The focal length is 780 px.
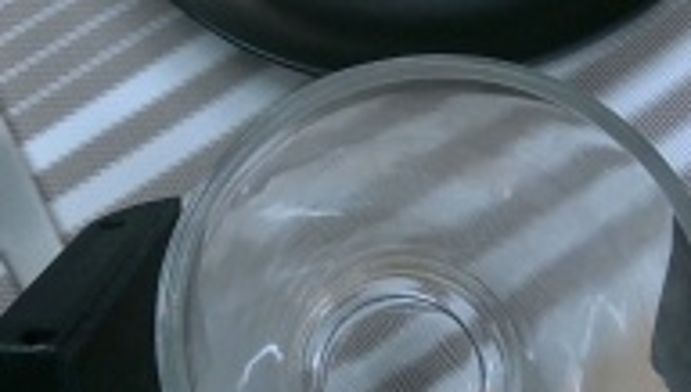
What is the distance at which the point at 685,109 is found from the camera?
0.24 meters

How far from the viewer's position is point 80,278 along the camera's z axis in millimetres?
83

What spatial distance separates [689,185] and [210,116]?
0.15 m

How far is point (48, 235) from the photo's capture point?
0.778 ft

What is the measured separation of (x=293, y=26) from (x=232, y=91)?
29 millimetres

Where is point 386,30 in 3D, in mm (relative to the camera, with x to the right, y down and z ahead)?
(13, -50, 238)

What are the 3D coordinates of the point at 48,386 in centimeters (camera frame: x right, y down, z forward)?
(-2.7, 1.7, 7.1)

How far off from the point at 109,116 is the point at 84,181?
0.073ft

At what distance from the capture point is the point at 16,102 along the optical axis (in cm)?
25.3

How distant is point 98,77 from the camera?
254 mm

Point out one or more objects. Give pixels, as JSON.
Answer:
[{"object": "glass", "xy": [444, 329]}]

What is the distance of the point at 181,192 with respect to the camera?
9.49 inches

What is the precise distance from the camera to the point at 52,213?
24.1 centimetres

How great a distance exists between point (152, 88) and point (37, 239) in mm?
59

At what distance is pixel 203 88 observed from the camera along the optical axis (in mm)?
250
